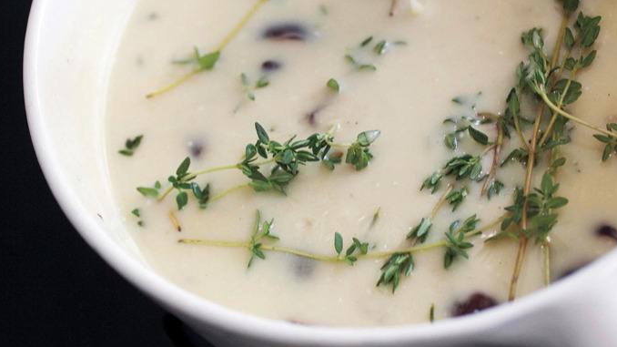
Distance (the fresh thyme sprig located at (267, 165), the dark mushroom slice located at (287, 32)) (inches)	2.2
the fresh thyme sprig located at (267, 165) aperture needed (inches)	0.8
object length the fresh thyme sprig located at (267, 165) (inches)	2.8
